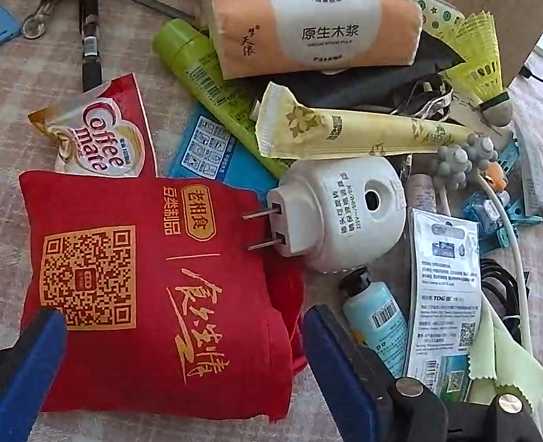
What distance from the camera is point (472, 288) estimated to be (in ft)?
0.631

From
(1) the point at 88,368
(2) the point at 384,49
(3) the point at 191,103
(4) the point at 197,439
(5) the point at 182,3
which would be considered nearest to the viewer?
(1) the point at 88,368

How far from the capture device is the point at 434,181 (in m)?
0.212

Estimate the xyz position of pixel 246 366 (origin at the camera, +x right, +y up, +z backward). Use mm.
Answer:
(-7, -50, -125)

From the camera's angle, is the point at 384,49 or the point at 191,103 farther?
the point at 191,103

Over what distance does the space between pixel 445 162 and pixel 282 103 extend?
124 mm

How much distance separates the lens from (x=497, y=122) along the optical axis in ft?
0.799

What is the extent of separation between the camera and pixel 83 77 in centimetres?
18.4

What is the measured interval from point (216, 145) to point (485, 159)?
0.159 meters

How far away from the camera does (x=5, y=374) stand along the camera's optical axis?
0.213ft

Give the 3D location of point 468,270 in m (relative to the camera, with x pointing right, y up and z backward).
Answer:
(0.113, -0.028, -0.196)

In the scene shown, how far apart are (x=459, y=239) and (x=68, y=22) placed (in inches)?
10.89

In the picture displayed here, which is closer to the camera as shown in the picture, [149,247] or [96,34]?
[149,247]

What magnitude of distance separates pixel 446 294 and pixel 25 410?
0.188 metres

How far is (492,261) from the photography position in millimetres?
221

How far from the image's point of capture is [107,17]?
21.4cm

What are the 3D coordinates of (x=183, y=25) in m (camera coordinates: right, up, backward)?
(-0.046, 0.112, -0.196)

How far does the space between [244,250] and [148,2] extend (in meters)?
0.190

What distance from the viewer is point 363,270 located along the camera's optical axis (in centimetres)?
18.0

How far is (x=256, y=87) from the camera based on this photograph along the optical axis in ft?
0.630

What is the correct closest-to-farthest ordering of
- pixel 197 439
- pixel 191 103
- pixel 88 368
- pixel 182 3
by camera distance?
1. pixel 88 368
2. pixel 197 439
3. pixel 191 103
4. pixel 182 3

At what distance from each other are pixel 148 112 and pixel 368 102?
118 millimetres

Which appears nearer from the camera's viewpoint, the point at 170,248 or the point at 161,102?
the point at 170,248
